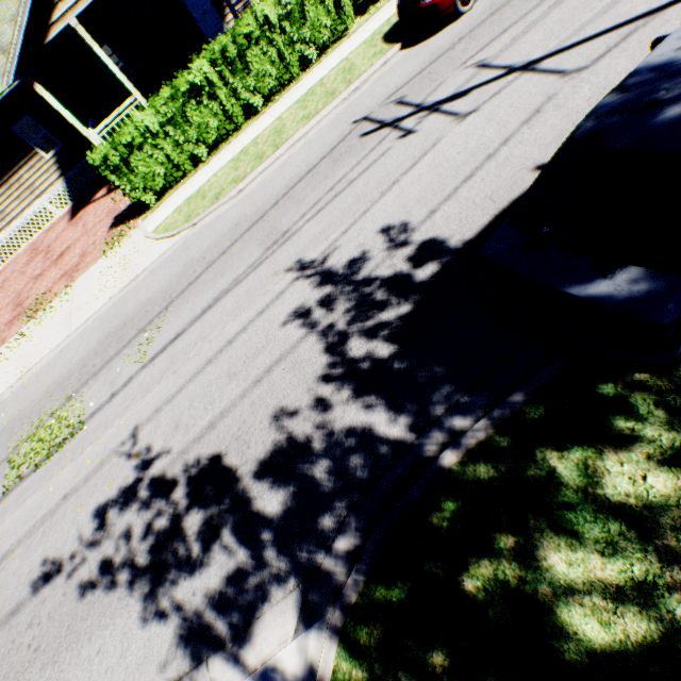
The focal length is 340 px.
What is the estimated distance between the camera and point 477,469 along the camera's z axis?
3.38m

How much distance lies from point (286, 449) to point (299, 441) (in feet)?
0.70

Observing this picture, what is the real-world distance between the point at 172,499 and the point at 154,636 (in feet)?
5.14

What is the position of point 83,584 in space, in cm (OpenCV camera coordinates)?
(-381, 363, 505)

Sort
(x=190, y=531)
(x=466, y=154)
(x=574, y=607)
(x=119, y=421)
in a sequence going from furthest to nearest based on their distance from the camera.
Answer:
(x=119, y=421), (x=466, y=154), (x=190, y=531), (x=574, y=607)

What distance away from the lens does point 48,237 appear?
1730cm

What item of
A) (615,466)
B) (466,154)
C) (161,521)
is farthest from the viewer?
(466,154)

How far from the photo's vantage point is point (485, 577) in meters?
2.95

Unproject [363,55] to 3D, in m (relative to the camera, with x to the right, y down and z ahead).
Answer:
(0.67, -8.31, 9.95)

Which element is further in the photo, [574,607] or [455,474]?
[455,474]

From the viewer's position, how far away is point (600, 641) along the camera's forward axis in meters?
2.48

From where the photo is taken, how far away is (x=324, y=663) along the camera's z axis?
3.17 metres

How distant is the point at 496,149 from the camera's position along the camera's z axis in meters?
5.64

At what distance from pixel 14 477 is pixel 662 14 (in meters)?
14.9

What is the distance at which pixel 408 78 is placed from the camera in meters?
8.27

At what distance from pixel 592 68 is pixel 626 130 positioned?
4.34m

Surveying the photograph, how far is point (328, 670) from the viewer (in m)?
3.13

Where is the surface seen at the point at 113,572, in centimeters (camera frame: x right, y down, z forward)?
(-328, 335, 491)

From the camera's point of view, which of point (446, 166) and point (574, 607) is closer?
point (574, 607)

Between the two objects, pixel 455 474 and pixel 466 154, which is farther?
pixel 466 154

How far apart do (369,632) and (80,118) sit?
23154 millimetres

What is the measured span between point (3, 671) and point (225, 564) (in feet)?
13.4

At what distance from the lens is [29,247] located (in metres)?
18.2
